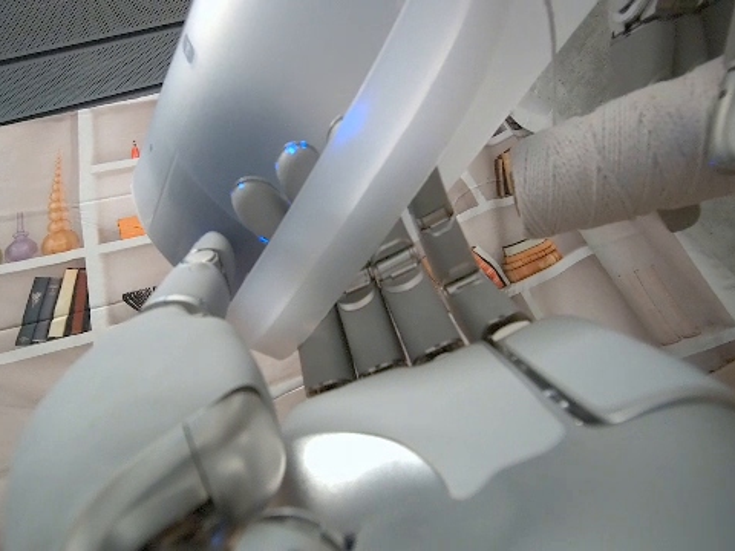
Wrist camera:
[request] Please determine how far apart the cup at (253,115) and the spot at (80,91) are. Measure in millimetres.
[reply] about 1543 mm
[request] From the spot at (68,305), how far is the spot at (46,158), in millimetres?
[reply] about 279 mm
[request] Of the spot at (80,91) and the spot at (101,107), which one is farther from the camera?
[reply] the spot at (80,91)
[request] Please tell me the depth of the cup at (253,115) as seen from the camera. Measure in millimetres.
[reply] about 112 mm
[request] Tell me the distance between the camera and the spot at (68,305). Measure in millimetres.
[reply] about 471 mm
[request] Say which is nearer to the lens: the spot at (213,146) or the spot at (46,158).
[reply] the spot at (213,146)
